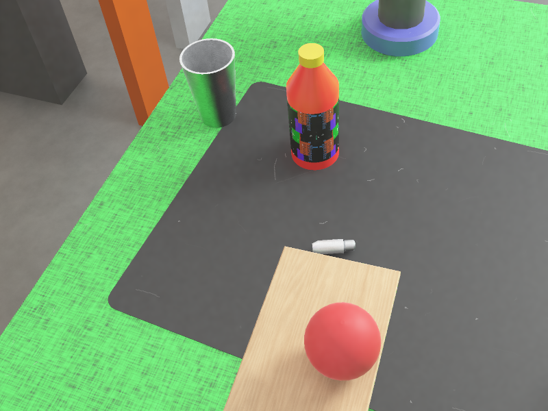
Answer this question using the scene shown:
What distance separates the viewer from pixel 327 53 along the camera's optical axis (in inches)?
41.36

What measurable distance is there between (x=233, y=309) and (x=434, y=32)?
1.781ft

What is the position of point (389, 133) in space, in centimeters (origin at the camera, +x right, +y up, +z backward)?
(16.1, 10.1, -92.9)

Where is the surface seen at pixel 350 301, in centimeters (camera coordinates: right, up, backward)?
(6.2, -7.9, -54.5)

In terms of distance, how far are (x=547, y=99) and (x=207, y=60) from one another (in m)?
0.49

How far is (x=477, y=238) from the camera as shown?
2.650 feet

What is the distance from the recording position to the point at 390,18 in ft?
3.32

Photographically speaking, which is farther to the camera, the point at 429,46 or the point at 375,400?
the point at 429,46

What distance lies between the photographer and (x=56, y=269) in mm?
828

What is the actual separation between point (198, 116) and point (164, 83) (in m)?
1.33

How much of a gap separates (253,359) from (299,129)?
1.291ft

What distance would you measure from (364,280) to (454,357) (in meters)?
0.22

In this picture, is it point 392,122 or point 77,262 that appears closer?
point 77,262

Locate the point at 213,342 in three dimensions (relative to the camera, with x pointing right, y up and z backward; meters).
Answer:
(-0.068, -0.154, -0.747)

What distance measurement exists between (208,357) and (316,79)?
0.35m

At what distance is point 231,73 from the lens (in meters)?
0.90

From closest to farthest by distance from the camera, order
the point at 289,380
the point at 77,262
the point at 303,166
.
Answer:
the point at 289,380 < the point at 77,262 < the point at 303,166

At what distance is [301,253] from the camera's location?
57.9 cm

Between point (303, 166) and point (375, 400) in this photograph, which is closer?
point (375, 400)

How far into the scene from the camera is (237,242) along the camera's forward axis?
831mm

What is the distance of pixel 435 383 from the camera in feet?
2.29

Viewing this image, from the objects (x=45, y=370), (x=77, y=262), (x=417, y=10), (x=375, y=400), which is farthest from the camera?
(x=417, y=10)

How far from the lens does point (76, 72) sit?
2.38 m
